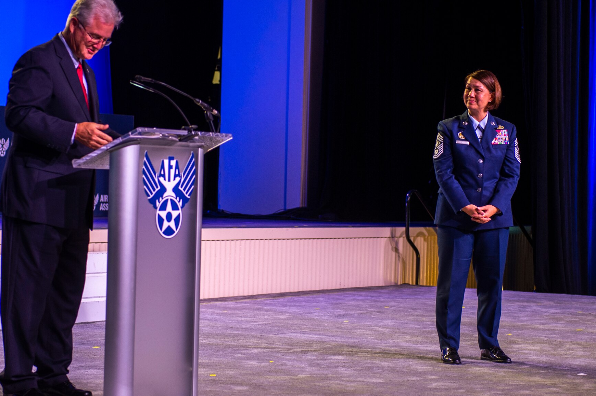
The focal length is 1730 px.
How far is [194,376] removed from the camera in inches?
198

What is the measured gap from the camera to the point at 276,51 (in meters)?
18.9

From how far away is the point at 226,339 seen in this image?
823cm

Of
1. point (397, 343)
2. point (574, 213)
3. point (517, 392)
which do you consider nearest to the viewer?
point (517, 392)

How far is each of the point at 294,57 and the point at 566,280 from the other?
643cm

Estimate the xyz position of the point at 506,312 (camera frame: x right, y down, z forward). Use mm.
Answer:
(1307, 717, 10838)

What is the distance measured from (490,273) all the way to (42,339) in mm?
2547

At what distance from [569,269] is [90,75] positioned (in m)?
8.14

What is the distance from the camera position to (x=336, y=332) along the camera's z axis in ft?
29.3

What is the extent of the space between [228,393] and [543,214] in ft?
25.6

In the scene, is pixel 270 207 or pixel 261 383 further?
pixel 270 207

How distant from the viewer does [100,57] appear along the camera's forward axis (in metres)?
17.5

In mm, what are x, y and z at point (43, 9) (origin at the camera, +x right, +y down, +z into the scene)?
(-2384, -1771, 16201)

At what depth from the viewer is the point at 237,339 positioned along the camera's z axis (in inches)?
324

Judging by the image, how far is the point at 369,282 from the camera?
1429 centimetres

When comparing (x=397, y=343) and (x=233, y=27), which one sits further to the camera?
(x=233, y=27)

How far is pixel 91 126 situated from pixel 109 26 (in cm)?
37

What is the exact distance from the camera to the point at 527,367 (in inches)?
276

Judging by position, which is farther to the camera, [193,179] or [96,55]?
[96,55]

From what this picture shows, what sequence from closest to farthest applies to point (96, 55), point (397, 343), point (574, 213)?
point (397, 343), point (574, 213), point (96, 55)

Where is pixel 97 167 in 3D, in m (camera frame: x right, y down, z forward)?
(-0.60, -0.09, 5.17)

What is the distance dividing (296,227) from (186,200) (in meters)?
8.35

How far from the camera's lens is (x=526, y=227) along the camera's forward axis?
58.4 ft
